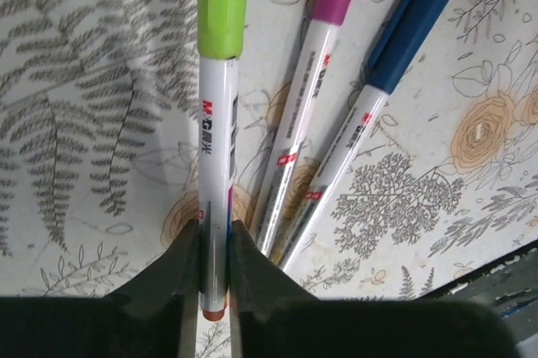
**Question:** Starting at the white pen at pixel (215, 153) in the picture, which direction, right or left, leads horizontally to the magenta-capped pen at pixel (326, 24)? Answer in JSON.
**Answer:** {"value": "right"}

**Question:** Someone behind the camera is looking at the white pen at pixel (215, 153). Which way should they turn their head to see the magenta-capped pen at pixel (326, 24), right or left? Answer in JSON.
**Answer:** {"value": "right"}

